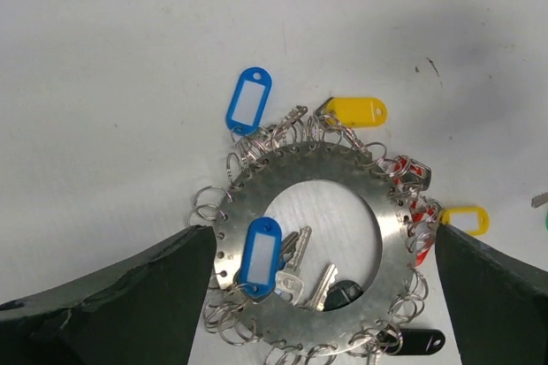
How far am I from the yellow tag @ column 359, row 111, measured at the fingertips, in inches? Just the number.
6.1

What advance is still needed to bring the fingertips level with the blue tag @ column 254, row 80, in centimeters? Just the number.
14.5

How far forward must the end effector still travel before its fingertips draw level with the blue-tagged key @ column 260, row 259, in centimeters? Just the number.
3.7

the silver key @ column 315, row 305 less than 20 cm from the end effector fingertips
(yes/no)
yes

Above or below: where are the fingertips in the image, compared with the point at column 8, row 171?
below

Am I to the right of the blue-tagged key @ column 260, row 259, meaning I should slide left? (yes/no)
yes

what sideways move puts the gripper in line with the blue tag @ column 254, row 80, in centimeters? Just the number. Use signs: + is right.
-5.0

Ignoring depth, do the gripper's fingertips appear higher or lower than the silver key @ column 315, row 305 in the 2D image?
higher

